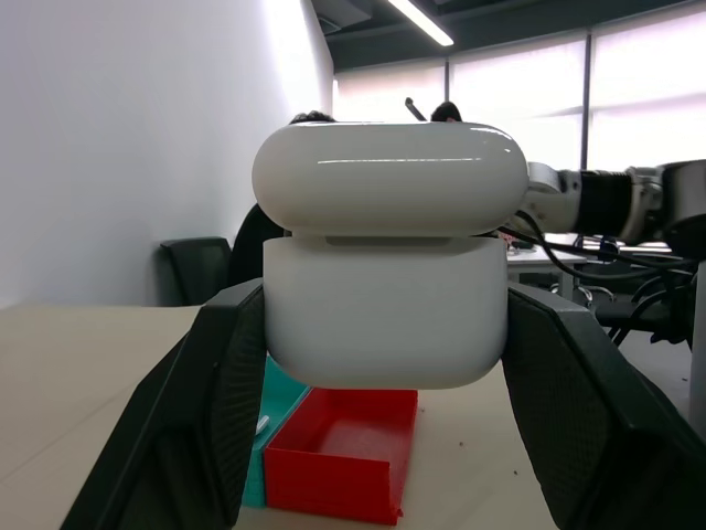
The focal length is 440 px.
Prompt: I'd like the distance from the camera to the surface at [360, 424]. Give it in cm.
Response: 36.0 centimeters

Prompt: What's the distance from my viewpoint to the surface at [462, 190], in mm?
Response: 76 millimeters

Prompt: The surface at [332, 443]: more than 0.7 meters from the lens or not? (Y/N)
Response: N

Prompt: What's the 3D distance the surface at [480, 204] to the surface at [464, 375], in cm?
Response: 3.4 centimeters

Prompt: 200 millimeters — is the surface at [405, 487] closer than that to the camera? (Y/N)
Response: N

